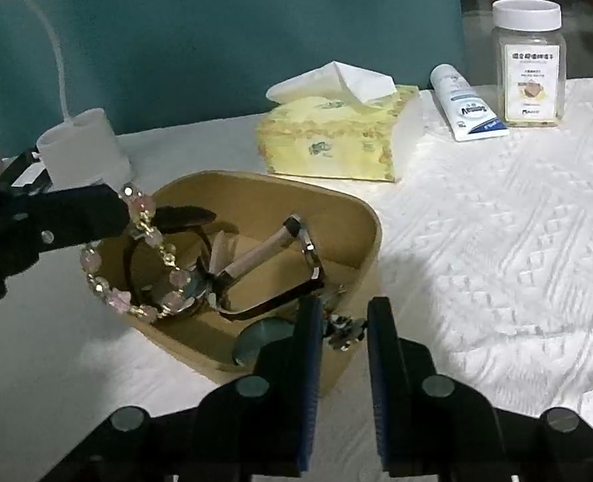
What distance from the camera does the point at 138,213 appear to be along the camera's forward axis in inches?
7.38

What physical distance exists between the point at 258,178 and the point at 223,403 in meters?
0.189

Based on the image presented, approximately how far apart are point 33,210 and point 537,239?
0.895 ft

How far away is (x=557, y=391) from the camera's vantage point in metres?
0.154

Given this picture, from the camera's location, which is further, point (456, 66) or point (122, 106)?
point (122, 106)

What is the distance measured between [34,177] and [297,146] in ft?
1.379

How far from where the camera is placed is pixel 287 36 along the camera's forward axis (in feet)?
1.269

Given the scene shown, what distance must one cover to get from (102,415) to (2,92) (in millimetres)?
575

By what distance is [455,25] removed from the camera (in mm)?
347

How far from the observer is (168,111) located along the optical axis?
0.495 meters

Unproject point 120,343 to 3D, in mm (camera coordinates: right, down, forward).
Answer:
(-119, 70, 251)

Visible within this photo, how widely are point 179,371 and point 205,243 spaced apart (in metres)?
0.078

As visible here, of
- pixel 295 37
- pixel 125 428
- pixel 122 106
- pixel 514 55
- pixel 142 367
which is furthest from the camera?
pixel 122 106

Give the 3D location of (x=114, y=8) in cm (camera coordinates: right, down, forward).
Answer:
(-22.3, -26.3, 38.7)

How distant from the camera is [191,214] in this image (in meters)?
0.231

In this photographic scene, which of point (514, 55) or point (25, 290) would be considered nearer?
point (514, 55)

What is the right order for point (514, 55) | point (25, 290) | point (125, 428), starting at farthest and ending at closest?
1. point (25, 290)
2. point (514, 55)
3. point (125, 428)

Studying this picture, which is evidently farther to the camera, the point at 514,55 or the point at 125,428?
the point at 514,55

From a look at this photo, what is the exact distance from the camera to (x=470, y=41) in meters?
0.384

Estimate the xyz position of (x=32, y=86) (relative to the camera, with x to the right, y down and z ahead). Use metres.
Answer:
(-0.408, -0.218, 0.491)

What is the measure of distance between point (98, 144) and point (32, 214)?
0.319m

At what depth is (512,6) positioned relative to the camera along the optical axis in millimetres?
281

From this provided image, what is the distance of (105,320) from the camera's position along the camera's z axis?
10.63 inches
